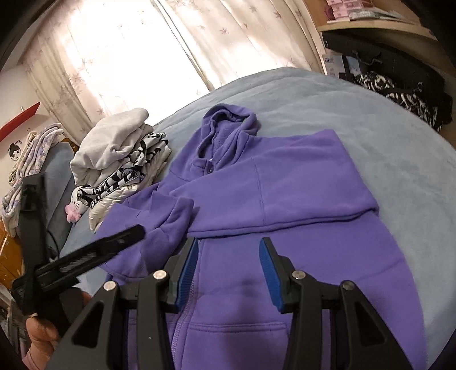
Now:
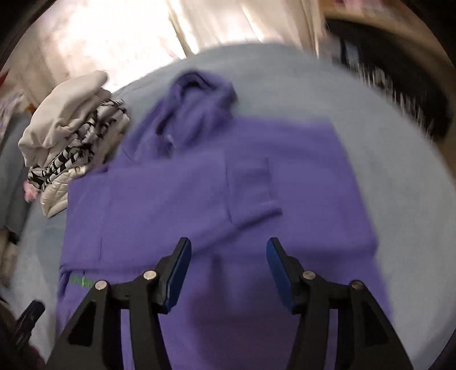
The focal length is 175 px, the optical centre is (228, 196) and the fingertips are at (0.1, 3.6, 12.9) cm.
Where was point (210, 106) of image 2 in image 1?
[240, 133]
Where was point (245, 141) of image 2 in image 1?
[270, 155]
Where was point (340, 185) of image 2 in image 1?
[343, 173]
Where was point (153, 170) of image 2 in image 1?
[199, 184]
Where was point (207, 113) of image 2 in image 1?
[238, 139]
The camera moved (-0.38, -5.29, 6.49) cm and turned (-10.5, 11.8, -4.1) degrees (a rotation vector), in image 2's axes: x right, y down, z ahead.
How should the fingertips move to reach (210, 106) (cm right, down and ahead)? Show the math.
Same point in image 1: (240, 133)
Lens distortion: too large to triangulate
Estimated depth ≈ 28.5 cm
Right of the camera ≈ -3.3 cm
Down from the camera ≈ -16.1 cm
From the fingertips = (right, down, depth) - fingertips = (-3.3, -16.1, 28.5) - (0.1, 3.6, 12.9) = (-3.4, -19.7, 15.6) cm
Between the fingers? no
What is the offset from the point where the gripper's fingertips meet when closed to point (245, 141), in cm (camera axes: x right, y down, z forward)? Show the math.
Same point in image 1: (270, 155)
Lens distortion: small
Corrected for the turn = (270, 155) rotated by (10.5, -11.8, 4.1) degrees = (239, 123)
Parallax in y = 123 - 141 = -18 px
Pixels from centre = 123 - 196 = -73 px
Depth = (focal length × move down - pixels from centre × move ahead) / parallax = (175 × (-5.29) - (-73) × 6.49) / (-18) = (-925.75 - (-473.77)) / (-18) = -451.98 / (-18) = 25.1 cm
Right of the camera ≈ 2.5 cm
Down from the camera ≈ -8.2 cm
From the fingertips = (right, down, depth) - fingertips = (2.5, -8.2, 25.1) - (0.1, 3.6, 12.9) = (2.4, -11.8, 12.2) cm
Between the fingers? no
